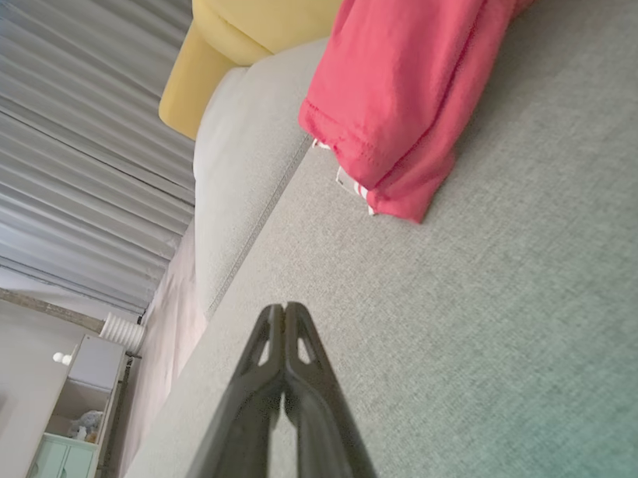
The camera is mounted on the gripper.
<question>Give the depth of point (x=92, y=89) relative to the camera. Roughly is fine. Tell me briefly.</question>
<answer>Roughly 3.2 m.</answer>
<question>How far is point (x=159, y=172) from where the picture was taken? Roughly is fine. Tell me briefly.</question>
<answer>Close to 3.5 m.</answer>
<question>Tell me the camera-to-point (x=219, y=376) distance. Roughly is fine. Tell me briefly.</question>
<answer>About 0.3 m from the camera.</answer>
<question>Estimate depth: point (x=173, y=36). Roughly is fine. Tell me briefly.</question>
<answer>It's roughly 3.2 m from the lens.</answer>
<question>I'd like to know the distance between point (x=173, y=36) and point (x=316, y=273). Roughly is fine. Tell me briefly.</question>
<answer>3.6 m or so.</answer>
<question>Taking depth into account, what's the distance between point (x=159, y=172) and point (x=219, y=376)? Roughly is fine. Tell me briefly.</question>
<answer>My estimate is 3.6 m.</answer>
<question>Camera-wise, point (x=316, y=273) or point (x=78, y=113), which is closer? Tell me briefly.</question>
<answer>Point (x=316, y=273), it seems.</answer>
